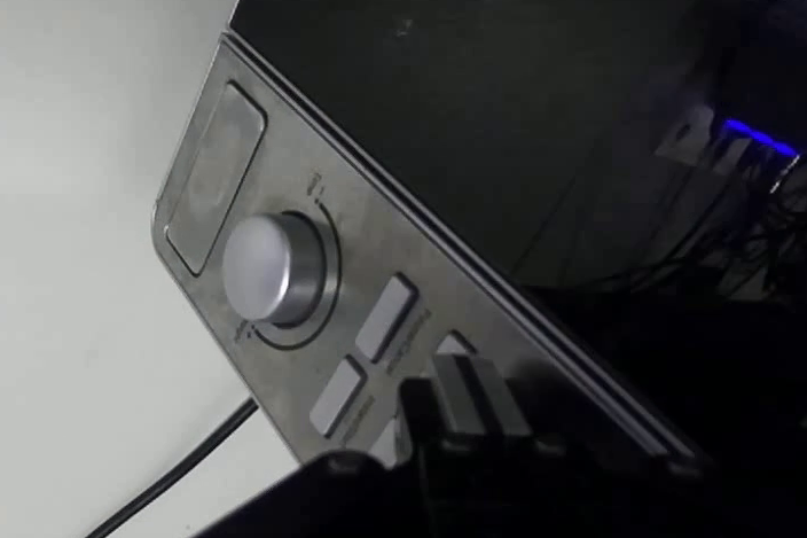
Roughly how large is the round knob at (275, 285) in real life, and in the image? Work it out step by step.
True span ≈ 3.0 cm
Edges: (275, 213), (275, 326)
Apparent span = 326 − 213 = 113 px
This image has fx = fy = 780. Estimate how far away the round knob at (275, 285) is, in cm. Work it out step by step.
Distance from the camera = focal length × true span ÷ apparent span = 780 × 3.0 ÷ 113 = 20.7 cm
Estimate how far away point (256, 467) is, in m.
0.463
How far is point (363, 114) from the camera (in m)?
0.202
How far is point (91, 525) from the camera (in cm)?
41.4
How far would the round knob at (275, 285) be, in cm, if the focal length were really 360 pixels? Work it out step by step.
Distance from the camera = focal length × true span ÷ apparent span = 360 × 3.0 ÷ 113 = 9.6 cm
